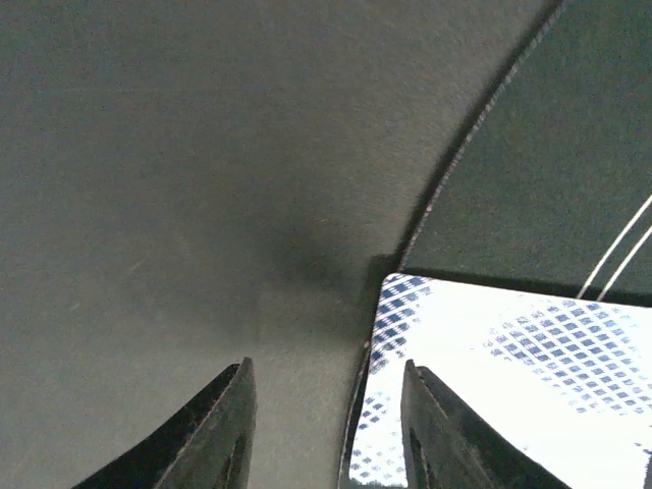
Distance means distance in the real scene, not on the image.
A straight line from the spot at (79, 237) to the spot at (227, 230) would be 1.5 inches long.
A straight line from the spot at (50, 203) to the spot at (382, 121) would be 3.2 inches long.
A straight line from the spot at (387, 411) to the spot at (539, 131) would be 3.1 inches long.
